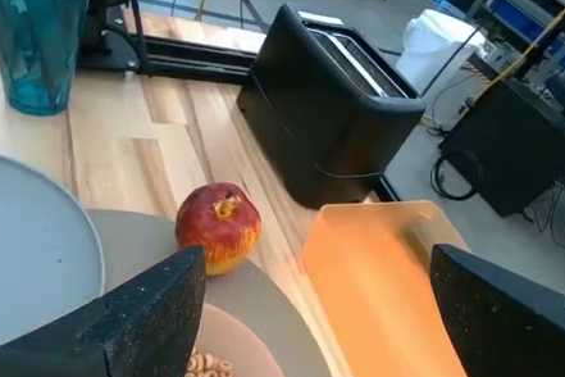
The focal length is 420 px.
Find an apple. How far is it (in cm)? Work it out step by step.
Location: (217, 217)
Opposite edges: (187, 197), (247, 254)
Apparent size = √((247 - 187)² + (254 - 197)²) = 83 px
Physical size ≈ 7.2 cm
Depth = focal length · physical size / apparent size = 420 · 7.2 / 83 = 36.4 cm
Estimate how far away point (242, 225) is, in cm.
35.2
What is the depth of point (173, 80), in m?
0.596
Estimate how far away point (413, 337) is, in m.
0.445
